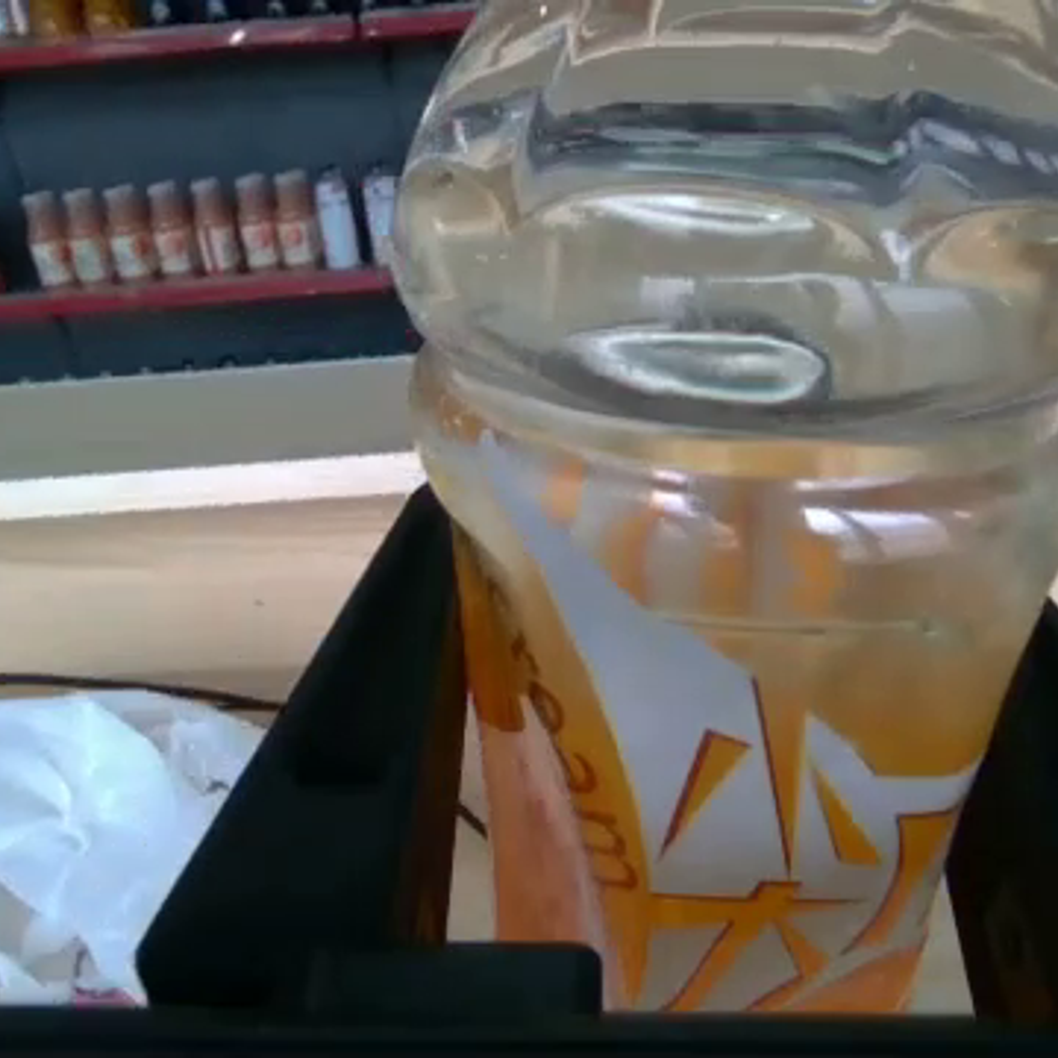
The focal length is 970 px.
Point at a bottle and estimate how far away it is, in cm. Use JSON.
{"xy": [177, 254], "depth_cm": 164.9}
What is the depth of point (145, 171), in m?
1.68
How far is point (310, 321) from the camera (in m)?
1.73
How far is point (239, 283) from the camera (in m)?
1.64
